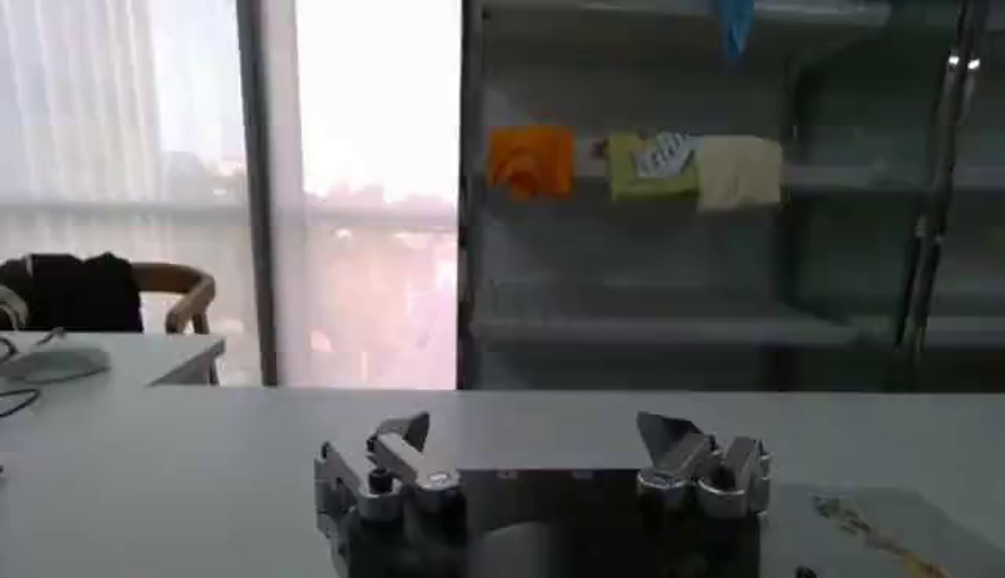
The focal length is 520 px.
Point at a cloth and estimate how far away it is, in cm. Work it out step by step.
Pixel: (738, 159)
Opposite edges: (699, 173), (781, 173)
Apparent size = 781 - 699 = 82 px
Actual size ~ 18.6 cm
Depth = focal length * actual size / apparent size = 520 * 18.6 / 82 = 118.0 cm
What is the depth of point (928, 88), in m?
1.034
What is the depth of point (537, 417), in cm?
56.0
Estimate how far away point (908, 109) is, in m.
1.085
